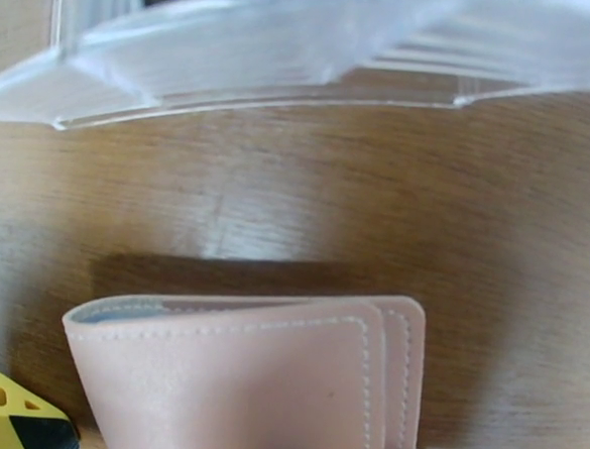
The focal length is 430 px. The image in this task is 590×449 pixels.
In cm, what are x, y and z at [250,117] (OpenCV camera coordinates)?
(-0.9, -2.1, 8.1)

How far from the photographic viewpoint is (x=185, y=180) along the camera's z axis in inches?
3.39

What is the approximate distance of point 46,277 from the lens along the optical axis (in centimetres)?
10.0

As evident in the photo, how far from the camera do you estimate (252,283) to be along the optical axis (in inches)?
3.47

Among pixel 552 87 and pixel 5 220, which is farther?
pixel 5 220

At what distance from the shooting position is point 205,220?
8.7 centimetres

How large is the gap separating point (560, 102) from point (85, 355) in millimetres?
111

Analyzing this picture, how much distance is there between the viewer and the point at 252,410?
7.8 centimetres

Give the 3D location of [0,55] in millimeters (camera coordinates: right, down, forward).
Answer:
(-82, -50, 89)

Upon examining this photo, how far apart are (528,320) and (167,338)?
7.4 centimetres

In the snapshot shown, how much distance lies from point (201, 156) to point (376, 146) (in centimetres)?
3.5

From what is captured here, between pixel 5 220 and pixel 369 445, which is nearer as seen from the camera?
pixel 369 445

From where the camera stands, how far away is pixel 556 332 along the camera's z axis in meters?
0.077

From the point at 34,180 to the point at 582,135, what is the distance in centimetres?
12.7

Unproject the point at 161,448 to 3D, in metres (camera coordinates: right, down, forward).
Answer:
(-0.030, 0.049, 0.082)

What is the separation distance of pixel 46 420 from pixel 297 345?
0.086m

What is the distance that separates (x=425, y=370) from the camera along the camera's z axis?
0.085m

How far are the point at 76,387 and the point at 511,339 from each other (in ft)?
0.386

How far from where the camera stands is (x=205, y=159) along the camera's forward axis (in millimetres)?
84

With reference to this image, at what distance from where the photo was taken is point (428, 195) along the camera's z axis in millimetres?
77
